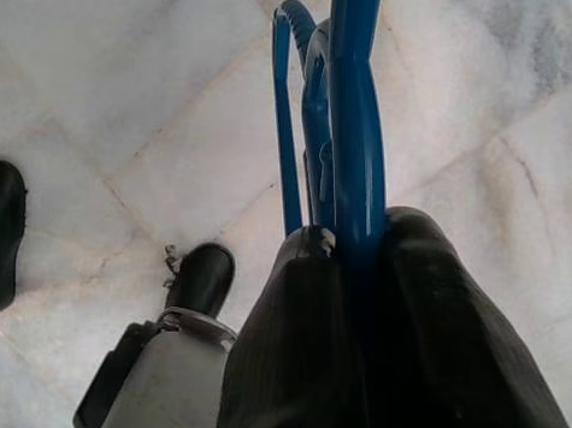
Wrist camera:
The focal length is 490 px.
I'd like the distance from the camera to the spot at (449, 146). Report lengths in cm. It's about 66.2 centimetres away.
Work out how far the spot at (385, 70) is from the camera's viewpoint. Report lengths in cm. Looks like 64.3 centimetres.
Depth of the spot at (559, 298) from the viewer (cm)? It's roughly 70.3 centimetres from the lens.
